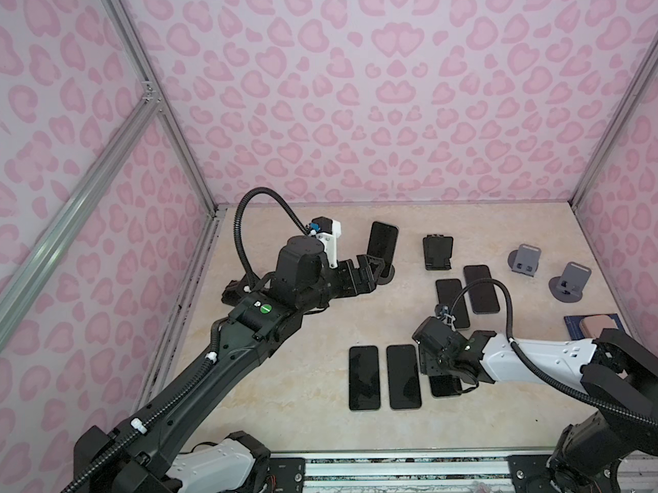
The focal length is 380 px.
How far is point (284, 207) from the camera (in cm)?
63.5
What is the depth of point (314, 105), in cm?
100.4
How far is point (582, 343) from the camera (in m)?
0.512
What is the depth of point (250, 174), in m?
1.163
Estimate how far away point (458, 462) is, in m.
0.778
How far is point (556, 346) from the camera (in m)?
0.537
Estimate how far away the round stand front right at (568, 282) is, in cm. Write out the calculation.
Real span ≈ 11.0 cm
Edge pixels: (560, 301), (576, 263)
Span in the image = sqrt((576 - 560)^2 + (301 - 263)^2) = 41 px
Depth = focal length * real span / span in the image = 380 * 11.0 / 41 = 102.0 cm
